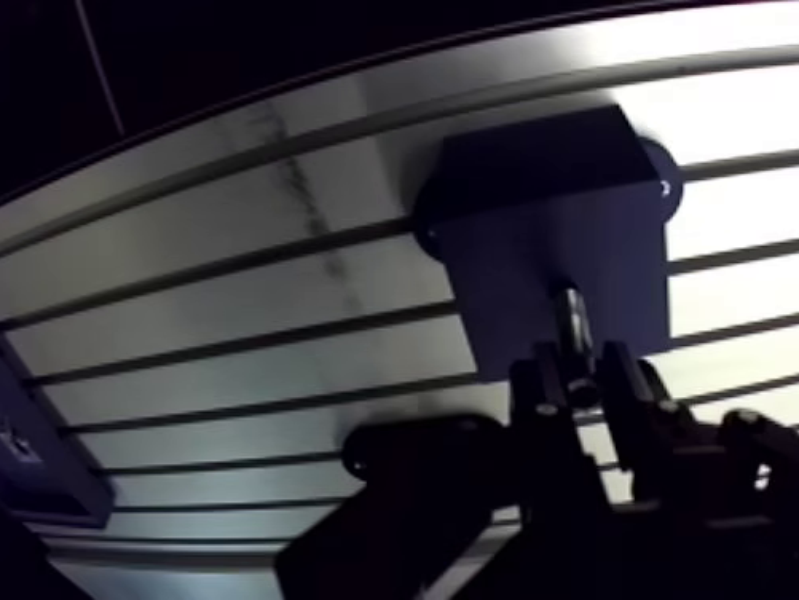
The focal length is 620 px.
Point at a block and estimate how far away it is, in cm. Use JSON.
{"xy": [557, 224], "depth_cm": 19.3}
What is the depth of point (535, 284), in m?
0.207
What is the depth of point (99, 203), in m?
0.271
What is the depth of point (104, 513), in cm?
40.6
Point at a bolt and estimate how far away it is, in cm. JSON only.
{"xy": [570, 316], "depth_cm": 18.9}
